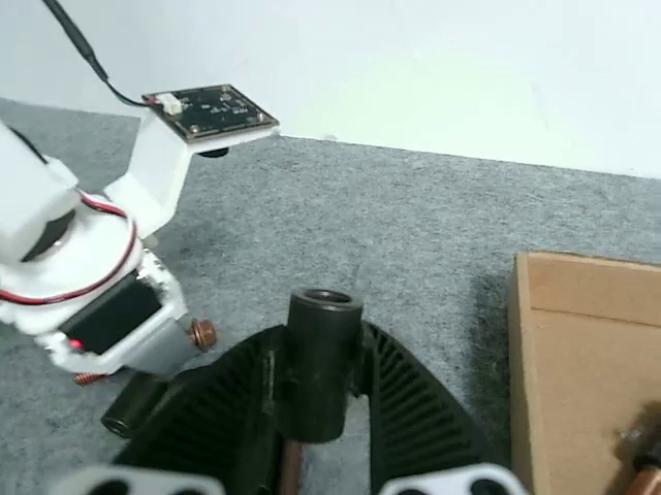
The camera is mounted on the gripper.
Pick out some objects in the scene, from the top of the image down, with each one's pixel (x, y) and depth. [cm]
1. cardboard box: [585, 333], 26.0 cm
2. copper bolt: [202, 333], 24.7 cm
3. copper bolt: [81, 378], 23.5 cm

